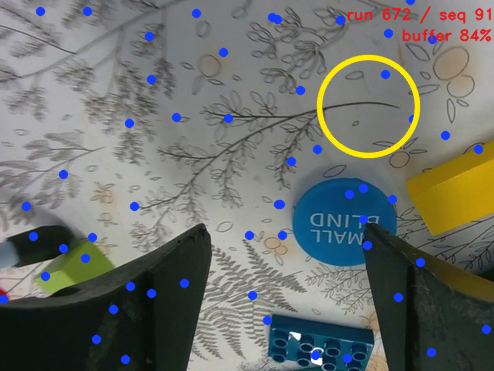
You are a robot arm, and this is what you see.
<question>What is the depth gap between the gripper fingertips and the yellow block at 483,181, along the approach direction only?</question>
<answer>0.006 m</answer>
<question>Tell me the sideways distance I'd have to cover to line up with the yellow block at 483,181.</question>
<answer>0.079 m to the right</answer>
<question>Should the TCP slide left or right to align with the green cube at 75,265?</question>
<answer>left</answer>
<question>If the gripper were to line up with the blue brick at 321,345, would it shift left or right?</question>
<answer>right</answer>
